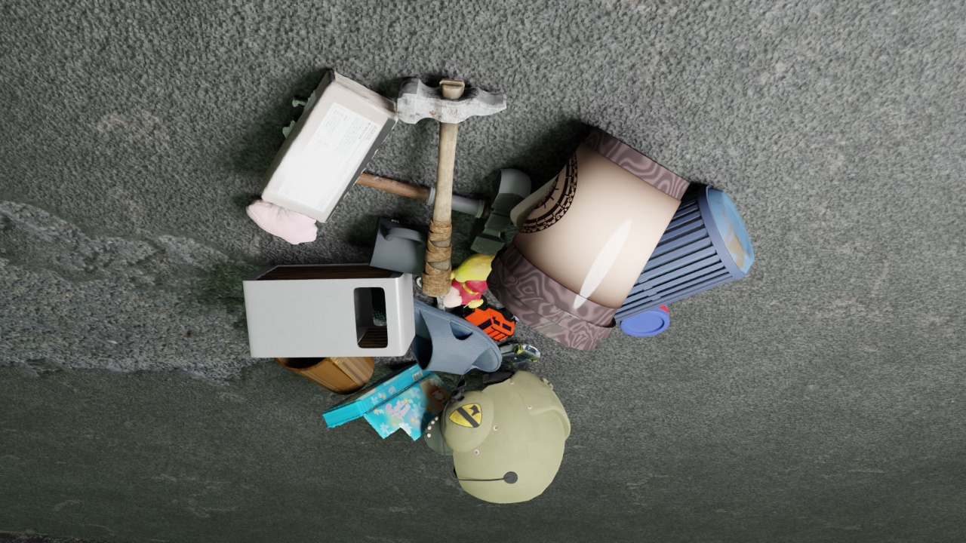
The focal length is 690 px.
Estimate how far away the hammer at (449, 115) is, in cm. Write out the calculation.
Edge pixels: (488, 91), (425, 294)
True size parallel to the image plane ≈ 26.7 cm
Size in pixels = √((488 - 425)² + (294 - 91)²) = 213 px
Depth = focal length · true size / size in pixels = 690 · 26.7 / 213 = 86.5 cm
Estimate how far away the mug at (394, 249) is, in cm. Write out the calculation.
Edge pixels: (375, 241), (425, 251)
True size parallel to the image plane ≈ 7.2 cm
Size in pixels = √((425 - 375)² + (251 - 241)²) = 51 px
Depth = focal length · true size / size in pixels = 690 · 7.2 / 51 = 97.4 cm
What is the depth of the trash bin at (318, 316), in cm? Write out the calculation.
Edge pixels: (245, 312), (413, 309)
True size parallel to the image plane ≈ 25.4 cm
Size in pixels = √((413 - 245)² + (312 - 309)²) = 168 px
Depth = focal length · true size / size in pixels = 690 · 25.4 / 168 = 104.3 cm
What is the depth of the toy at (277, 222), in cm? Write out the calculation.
Edge pixels: (246, 208), (316, 236)
True size parallel to the image plane ≈ 10.6 cm
Size in pixels = √((316 - 246)² + (236 - 208)²) = 75 px
Depth = focal length · true size / size in pixels = 690 · 10.6 / 75 = 97.5 cm
